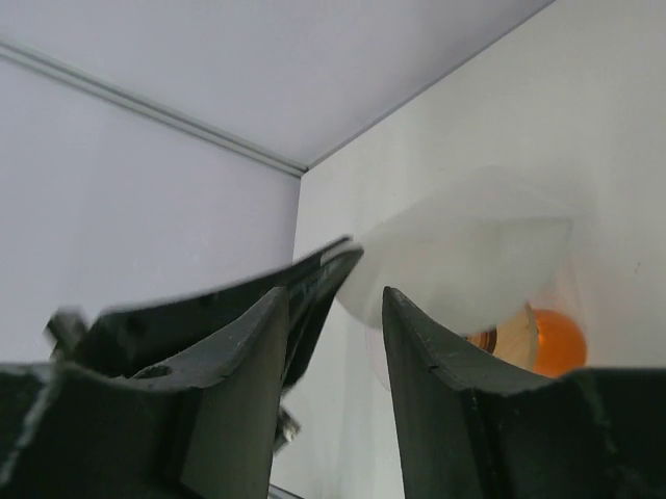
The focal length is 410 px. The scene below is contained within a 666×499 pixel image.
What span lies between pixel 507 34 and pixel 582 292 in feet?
1.322

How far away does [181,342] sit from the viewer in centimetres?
15.5

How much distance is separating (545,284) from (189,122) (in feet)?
2.587

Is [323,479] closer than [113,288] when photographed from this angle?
Yes

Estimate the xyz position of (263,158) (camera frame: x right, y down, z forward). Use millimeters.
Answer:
(-182, -232, 1004)

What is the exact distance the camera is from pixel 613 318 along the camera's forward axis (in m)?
0.395

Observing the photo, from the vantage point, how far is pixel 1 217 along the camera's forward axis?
2.259ft

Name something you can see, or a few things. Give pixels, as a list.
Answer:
- coffee filter [468, 261]

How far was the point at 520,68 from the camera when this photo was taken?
56.0 centimetres

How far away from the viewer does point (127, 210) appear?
0.811 m

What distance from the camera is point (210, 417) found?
62mm

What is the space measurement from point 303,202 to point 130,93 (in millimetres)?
437

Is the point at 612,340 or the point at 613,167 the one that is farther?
the point at 613,167

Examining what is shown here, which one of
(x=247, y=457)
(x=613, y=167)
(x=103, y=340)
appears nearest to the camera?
(x=247, y=457)

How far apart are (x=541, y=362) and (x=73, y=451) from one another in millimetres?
413

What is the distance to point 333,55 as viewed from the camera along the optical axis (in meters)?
0.695

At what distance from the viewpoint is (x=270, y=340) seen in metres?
0.112

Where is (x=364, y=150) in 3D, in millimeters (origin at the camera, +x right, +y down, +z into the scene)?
(55, -210, 834)
